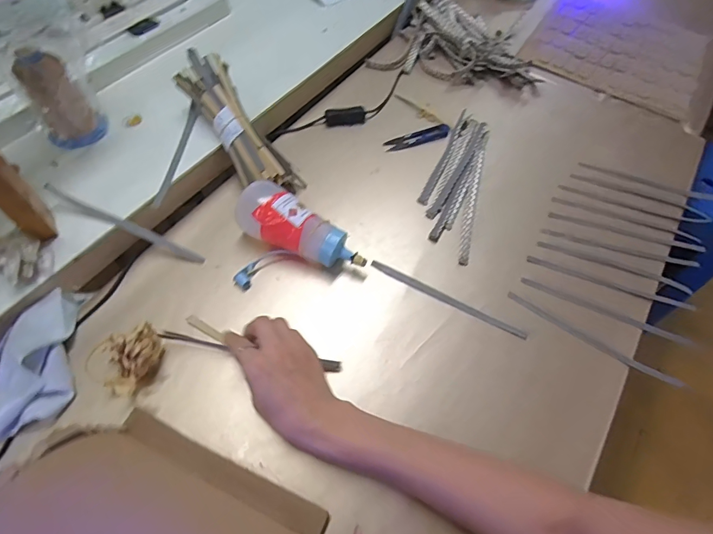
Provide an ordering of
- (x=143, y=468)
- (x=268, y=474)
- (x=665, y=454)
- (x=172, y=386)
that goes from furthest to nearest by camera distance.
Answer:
(x=665, y=454) > (x=172, y=386) > (x=268, y=474) > (x=143, y=468)

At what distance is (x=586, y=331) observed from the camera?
46.7cm

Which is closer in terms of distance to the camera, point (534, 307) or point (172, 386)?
point (172, 386)

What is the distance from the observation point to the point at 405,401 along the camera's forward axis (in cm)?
42.1

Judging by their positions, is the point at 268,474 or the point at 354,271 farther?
the point at 354,271

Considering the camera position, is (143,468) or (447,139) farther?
(447,139)

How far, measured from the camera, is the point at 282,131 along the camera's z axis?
615 mm

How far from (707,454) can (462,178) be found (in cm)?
108.6

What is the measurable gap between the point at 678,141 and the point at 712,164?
1.648ft

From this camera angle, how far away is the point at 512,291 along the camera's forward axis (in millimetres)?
490

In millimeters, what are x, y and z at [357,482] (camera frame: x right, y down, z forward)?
(1, 198, 385)

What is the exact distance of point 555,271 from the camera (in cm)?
50.3

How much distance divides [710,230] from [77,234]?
1157mm

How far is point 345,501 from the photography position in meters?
0.375

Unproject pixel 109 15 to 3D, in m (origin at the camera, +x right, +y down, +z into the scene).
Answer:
(-0.386, -0.395, 0.662)

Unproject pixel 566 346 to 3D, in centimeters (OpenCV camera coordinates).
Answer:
(22.8, 8.6, 45.1)

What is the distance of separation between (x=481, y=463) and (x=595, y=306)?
0.816 feet

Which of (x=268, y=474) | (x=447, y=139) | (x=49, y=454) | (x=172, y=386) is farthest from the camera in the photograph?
(x=447, y=139)

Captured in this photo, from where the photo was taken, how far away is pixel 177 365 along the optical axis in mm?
436

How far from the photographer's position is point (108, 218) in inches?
19.08

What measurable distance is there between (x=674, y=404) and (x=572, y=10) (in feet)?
3.275

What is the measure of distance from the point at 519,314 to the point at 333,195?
0.905ft

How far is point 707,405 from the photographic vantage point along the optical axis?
44.06 inches
